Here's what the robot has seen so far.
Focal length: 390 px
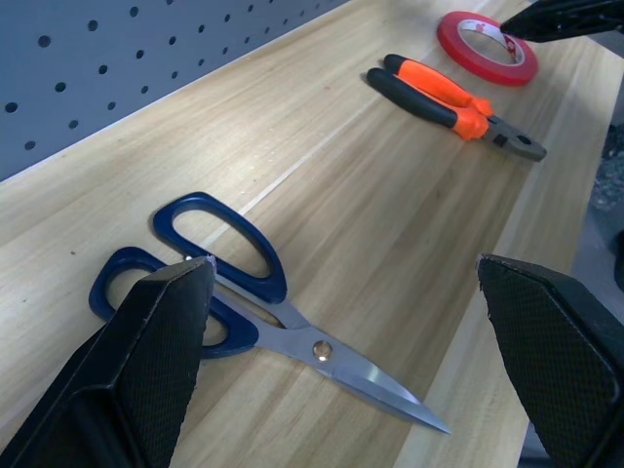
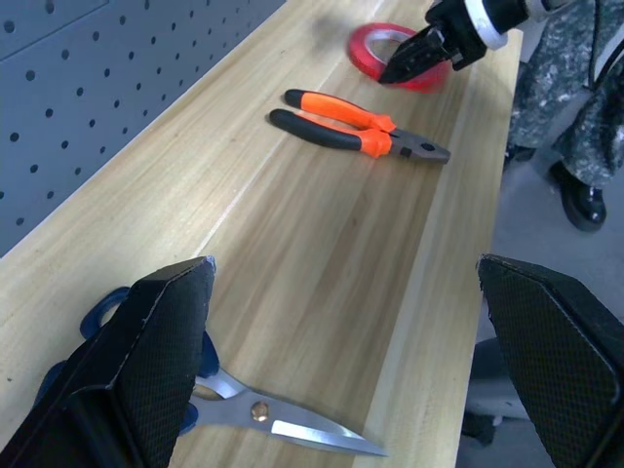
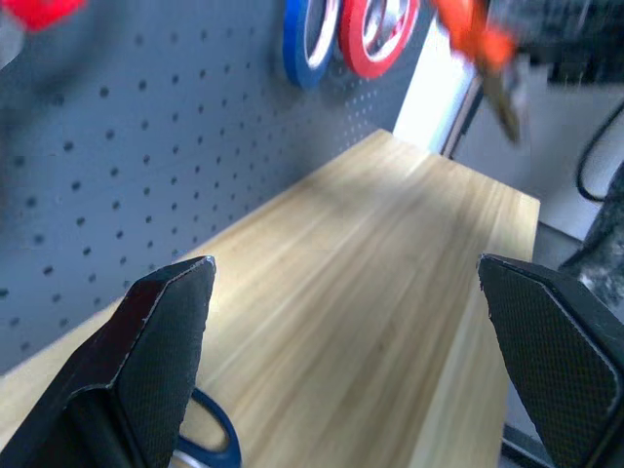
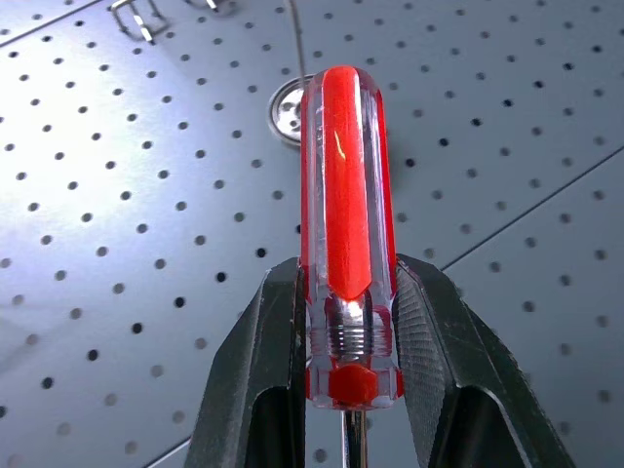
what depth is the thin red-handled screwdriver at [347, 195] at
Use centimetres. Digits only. 9.9
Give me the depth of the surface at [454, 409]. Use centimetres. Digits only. 6.1
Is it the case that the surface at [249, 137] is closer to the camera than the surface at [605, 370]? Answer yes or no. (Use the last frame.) no
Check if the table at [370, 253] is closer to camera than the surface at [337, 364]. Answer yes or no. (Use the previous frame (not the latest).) no
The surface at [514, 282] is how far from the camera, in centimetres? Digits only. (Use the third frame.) 8.5
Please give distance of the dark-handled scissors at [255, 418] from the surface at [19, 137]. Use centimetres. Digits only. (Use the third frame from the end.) 19.9
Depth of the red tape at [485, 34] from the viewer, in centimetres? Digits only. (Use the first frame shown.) 43.8
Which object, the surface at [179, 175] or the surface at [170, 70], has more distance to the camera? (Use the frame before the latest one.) surface at [179, 175]
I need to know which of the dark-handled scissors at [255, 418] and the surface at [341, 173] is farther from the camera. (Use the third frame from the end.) surface at [341, 173]
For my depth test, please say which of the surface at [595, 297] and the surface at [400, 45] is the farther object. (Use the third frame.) surface at [400, 45]
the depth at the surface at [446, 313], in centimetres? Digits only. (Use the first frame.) 21.4
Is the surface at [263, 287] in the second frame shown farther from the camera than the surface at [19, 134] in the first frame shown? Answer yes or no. yes
